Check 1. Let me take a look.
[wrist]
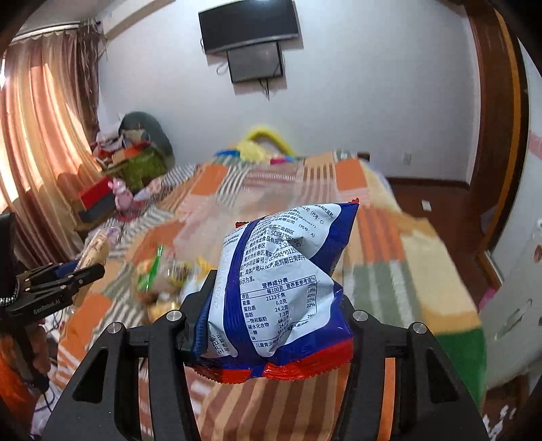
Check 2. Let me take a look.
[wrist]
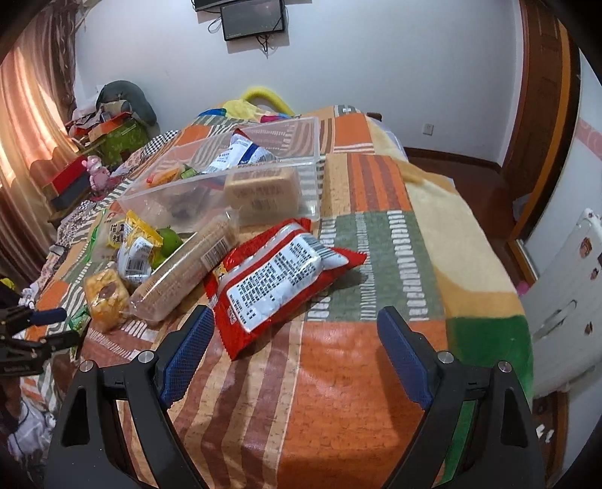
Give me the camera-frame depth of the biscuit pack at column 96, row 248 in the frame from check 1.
The camera depth at the biscuit pack at column 96, row 248 in the frame from check 1 is 18.1 centimetres.
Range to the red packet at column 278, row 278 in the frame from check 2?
The red packet at column 278, row 278 in the frame from check 2 has a depth from the camera of 15.2 centimetres.
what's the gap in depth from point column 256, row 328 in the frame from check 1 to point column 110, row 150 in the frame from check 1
The range offset of point column 110, row 150 in the frame from check 1 beyond point column 256, row 328 in the frame from check 1 is 130.5 centimetres.
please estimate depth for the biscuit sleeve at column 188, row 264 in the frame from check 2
Along the camera's viewing axis, the biscuit sleeve at column 188, row 264 in the frame from check 2 is 17.8 centimetres out.
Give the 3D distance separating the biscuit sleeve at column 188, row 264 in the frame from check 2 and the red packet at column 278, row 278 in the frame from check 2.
The red packet at column 278, row 278 in the frame from check 2 lies at a distance from the biscuit sleeve at column 188, row 264 in the frame from check 2 of about 8.2 centimetres.
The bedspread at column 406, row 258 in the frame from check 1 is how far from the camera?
The camera is separated from the bedspread at column 406, row 258 in the frame from check 1 by 24.8 centimetres.
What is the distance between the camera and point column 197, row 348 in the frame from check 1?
From the lens, point column 197, row 348 in the frame from check 1 is about 6.4 centimetres away.
